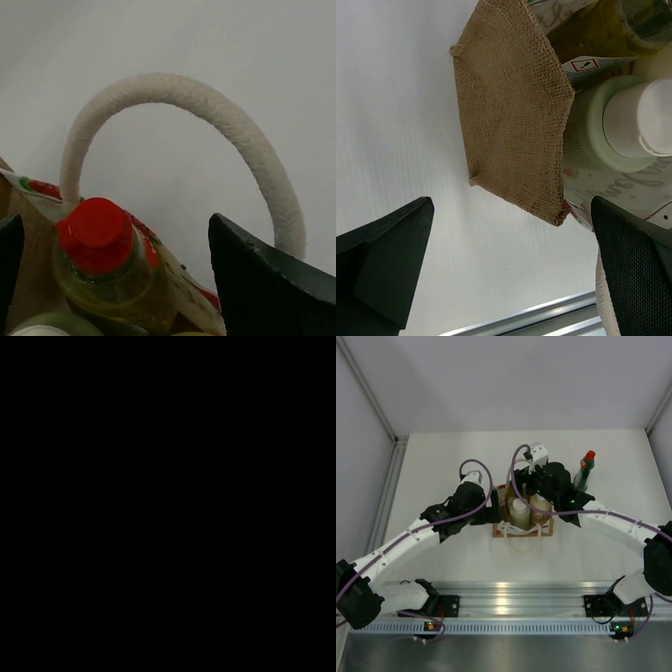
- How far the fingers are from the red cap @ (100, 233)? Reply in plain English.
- The distance separating the red cap @ (100, 233) from the fingertips is 0.8 centimeters.
